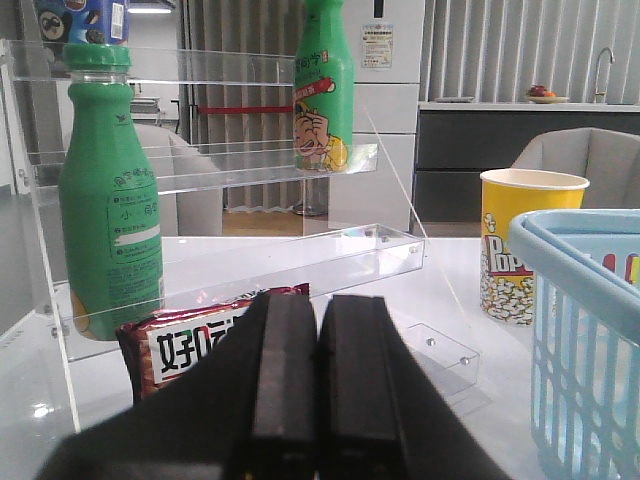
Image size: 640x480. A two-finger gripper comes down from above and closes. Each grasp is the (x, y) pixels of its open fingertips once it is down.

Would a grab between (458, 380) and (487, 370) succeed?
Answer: Yes

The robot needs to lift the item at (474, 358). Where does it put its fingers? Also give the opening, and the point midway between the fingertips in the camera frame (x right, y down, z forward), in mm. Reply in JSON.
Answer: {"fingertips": [[443, 369], [493, 376]], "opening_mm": 48, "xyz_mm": [147, 155, 491]}

